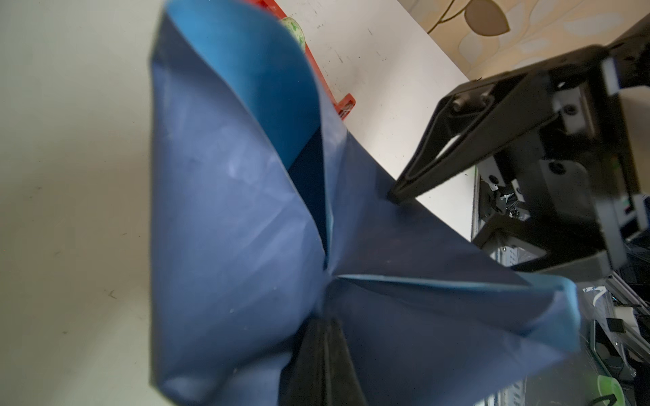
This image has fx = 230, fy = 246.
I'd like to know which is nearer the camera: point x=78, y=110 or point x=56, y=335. I'd say point x=56, y=335.
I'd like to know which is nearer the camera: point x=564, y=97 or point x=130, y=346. I'd say point x=564, y=97.
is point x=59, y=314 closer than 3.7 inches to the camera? no
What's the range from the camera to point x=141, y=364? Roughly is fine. Depth: 6 inches.
